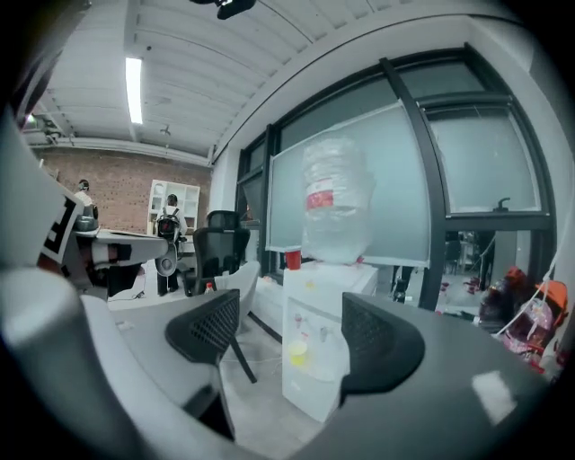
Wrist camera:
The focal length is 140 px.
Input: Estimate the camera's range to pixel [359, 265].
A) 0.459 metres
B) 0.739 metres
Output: A
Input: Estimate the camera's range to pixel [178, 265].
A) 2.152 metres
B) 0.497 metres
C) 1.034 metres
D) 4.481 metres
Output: C
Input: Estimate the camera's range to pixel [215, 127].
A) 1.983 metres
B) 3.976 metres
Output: A
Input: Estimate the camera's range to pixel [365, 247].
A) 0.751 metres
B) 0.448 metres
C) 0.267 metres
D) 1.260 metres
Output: B
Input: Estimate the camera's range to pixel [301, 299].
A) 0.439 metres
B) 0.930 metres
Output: A
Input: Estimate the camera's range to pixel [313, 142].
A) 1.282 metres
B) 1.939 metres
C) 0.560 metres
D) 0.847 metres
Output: A
